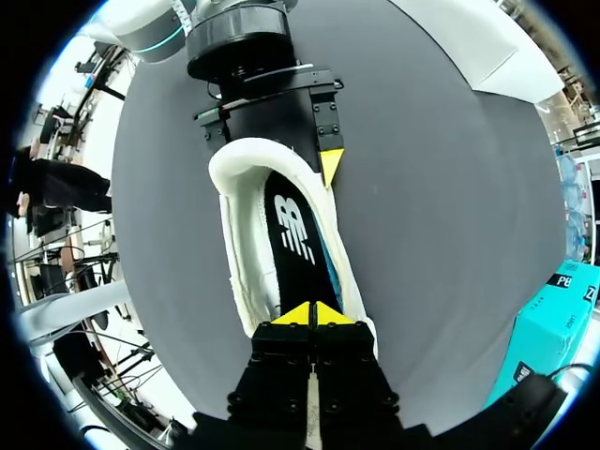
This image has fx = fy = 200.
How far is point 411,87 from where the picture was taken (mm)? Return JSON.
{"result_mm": 185}

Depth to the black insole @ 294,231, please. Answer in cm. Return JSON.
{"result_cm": 15.3}

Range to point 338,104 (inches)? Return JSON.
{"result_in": 7.6}

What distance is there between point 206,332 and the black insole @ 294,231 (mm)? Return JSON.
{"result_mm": 208}

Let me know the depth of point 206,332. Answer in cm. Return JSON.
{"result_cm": 22.1}

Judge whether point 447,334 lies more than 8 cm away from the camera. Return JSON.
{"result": true}

